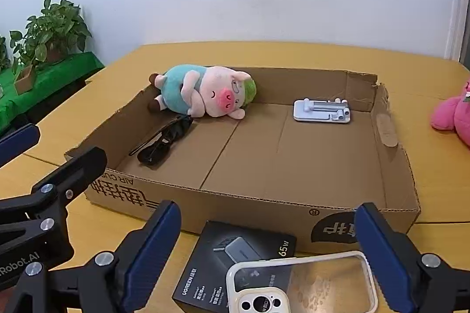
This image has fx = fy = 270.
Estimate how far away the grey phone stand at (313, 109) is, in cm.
52.1
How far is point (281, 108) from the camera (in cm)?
55.3
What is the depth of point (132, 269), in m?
0.069
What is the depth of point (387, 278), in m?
0.077
